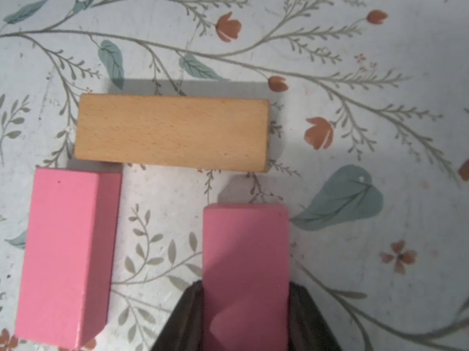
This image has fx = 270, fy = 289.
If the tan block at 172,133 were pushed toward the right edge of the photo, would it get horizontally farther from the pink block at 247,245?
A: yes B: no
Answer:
B: no
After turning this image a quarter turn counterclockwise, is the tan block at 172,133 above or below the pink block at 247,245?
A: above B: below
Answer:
B: below
